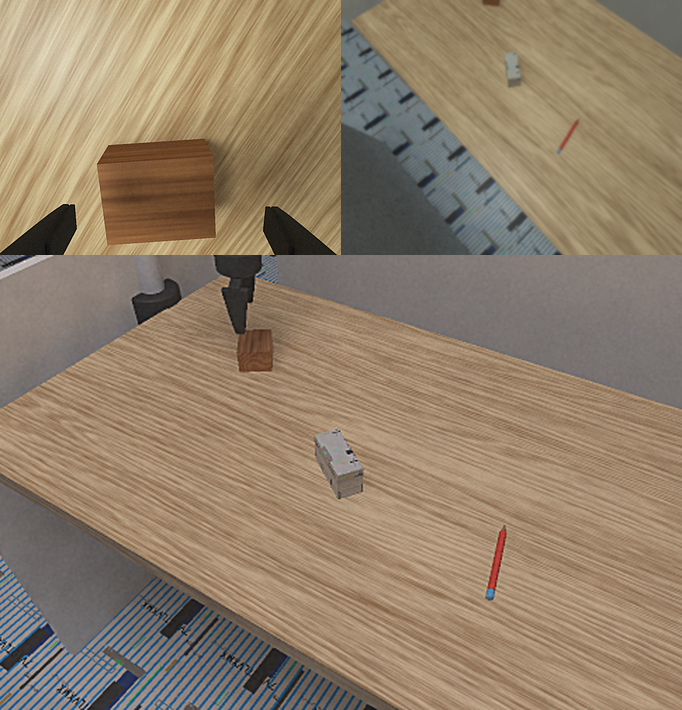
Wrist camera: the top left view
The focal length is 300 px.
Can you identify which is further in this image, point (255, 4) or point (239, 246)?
point (239, 246)

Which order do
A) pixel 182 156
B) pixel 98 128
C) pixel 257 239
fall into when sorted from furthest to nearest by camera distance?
pixel 257 239 > pixel 98 128 > pixel 182 156

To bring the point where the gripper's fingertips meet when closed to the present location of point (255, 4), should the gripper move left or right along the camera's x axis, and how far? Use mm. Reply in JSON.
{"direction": "right", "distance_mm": 49}

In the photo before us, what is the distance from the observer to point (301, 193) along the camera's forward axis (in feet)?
0.657

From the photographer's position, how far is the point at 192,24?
0.174 meters

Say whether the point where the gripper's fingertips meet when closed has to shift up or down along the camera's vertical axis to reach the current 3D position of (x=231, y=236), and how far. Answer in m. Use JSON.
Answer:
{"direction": "down", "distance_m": 0.037}

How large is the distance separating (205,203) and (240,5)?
0.114 meters

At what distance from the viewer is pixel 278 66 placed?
18.0cm

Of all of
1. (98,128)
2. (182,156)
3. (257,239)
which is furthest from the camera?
(257,239)

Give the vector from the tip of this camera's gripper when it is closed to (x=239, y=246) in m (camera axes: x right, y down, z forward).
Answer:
(0.048, 0.045, 0.083)

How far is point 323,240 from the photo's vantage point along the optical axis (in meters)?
0.209

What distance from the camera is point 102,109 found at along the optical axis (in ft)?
0.605

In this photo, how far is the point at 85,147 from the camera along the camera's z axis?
0.190 meters

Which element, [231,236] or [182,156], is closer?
[182,156]

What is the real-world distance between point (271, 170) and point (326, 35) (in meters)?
0.088

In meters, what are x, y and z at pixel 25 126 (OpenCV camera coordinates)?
(-0.089, 0.000, 0.186)

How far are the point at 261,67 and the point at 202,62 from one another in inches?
1.41

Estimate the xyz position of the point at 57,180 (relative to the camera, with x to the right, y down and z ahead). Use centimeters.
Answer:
(-7.3, 3.4, 19.5)

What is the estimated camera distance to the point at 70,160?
0.192 meters

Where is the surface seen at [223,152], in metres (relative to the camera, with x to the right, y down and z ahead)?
(0.034, 0.016, 0.192)

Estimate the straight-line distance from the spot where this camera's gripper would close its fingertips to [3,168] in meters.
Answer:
0.125

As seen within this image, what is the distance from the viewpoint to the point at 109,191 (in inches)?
6.31

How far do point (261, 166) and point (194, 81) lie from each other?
7.1 cm

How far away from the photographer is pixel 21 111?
0.602ft

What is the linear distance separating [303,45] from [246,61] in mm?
35

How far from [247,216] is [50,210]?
13.2cm
